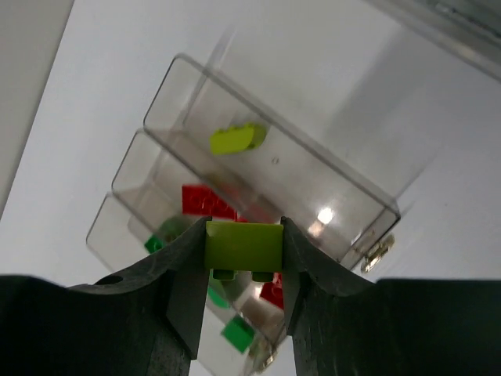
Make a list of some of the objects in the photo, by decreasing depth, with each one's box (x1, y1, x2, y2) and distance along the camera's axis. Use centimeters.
green toy block: [221, 316, 255, 353]; 32.2 cm
red toy block: [182, 185, 237, 220]; 32.1 cm
clear plastic container: [144, 55, 400, 269]; 30.3 cm
green toy block: [210, 122, 267, 155]; 28.5 cm
green toy block: [204, 221, 283, 273]; 12.8 cm

